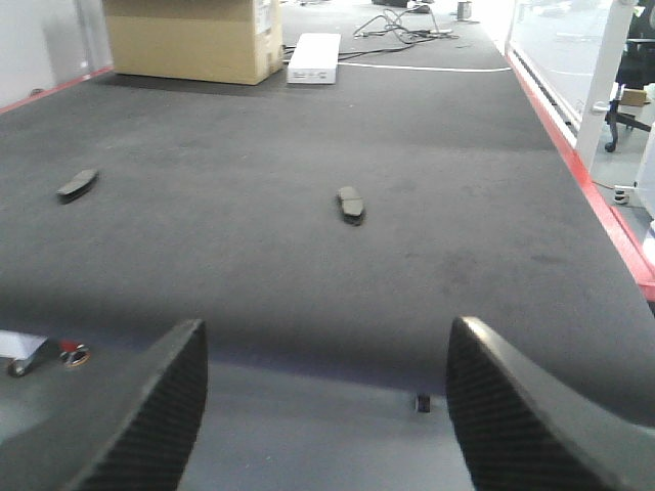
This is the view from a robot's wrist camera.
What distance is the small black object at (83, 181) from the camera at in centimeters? 84.3
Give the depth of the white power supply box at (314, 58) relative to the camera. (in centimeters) 155.5
